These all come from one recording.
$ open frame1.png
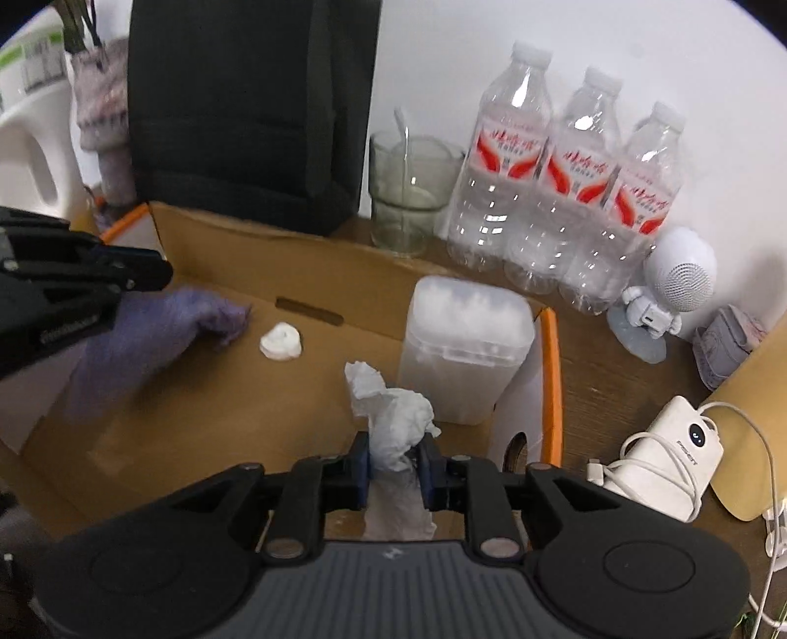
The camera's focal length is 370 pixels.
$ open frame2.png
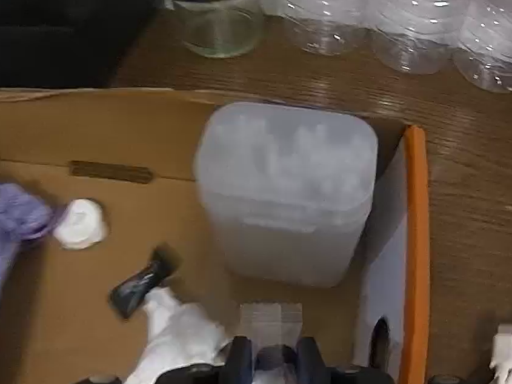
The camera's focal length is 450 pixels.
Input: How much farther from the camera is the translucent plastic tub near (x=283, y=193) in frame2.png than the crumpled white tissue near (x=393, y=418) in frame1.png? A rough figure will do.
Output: 4 cm
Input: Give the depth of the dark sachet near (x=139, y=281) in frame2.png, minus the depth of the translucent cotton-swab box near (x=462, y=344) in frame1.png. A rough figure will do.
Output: 3 cm
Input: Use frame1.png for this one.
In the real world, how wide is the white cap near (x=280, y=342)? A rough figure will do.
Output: 3 cm
